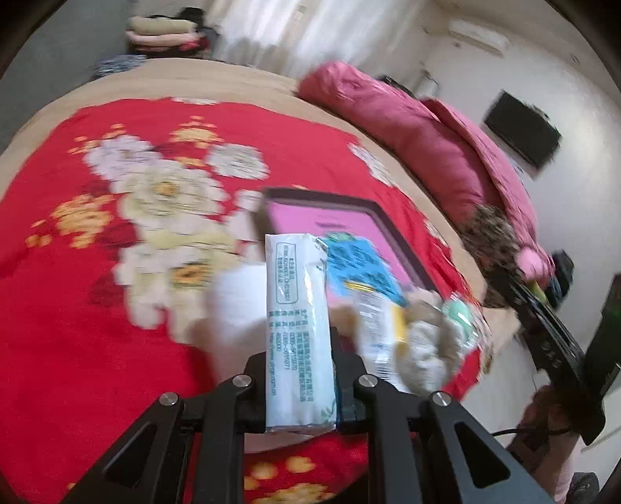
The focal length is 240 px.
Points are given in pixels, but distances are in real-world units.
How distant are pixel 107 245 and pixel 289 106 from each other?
816mm

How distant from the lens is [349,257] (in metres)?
0.332

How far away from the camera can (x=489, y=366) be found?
0.381 meters

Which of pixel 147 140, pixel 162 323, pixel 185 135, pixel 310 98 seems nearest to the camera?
pixel 162 323

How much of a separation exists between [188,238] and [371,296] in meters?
0.201

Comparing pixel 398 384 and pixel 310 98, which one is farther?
pixel 310 98

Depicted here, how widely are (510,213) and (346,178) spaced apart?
478 mm

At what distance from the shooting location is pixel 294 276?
0.310 ft

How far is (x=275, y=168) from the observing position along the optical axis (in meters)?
0.433

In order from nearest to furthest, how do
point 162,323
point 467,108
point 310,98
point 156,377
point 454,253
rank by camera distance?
1. point 156,377
2. point 162,323
3. point 454,253
4. point 310,98
5. point 467,108

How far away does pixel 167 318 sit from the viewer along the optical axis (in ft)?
0.594

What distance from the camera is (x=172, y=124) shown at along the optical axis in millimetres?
395

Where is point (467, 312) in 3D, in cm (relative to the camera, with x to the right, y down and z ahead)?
(19.0, 7.0, 24.2)

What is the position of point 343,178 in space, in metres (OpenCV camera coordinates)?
(0.073, -0.163, 0.515)

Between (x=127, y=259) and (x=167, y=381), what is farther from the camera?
(x=127, y=259)

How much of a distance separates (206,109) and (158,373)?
56.8cm

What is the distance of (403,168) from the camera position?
84.3cm

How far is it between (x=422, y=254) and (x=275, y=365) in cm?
42.1

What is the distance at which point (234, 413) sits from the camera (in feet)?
0.192

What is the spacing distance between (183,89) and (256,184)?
56.5cm

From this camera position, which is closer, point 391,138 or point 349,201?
point 349,201

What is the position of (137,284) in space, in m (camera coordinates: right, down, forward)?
(-0.163, 0.027, 0.184)

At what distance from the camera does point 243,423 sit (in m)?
0.061
